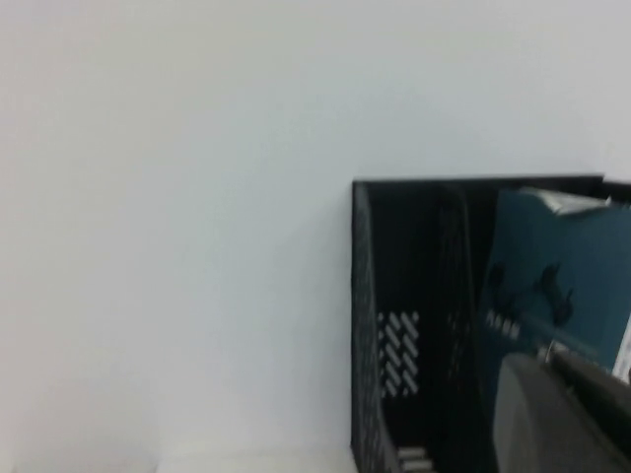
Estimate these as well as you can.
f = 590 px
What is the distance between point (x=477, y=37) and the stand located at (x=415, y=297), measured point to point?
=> 249 millimeters
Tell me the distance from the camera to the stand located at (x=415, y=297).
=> 585 millimeters
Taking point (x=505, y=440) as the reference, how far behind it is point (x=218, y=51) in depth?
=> 421 millimeters
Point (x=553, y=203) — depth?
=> 481 millimeters
